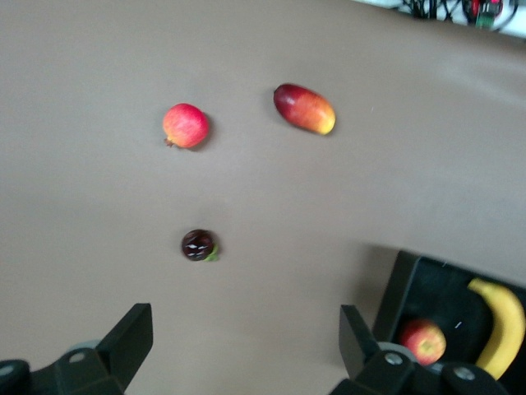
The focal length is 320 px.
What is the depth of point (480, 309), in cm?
60.4
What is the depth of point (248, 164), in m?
0.620
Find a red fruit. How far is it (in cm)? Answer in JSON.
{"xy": [185, 123], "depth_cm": 55.2}
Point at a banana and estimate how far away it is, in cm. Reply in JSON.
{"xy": [499, 353], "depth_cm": 57.9}
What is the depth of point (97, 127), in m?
0.638
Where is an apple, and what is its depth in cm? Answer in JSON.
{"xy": [422, 336], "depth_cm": 54.9}
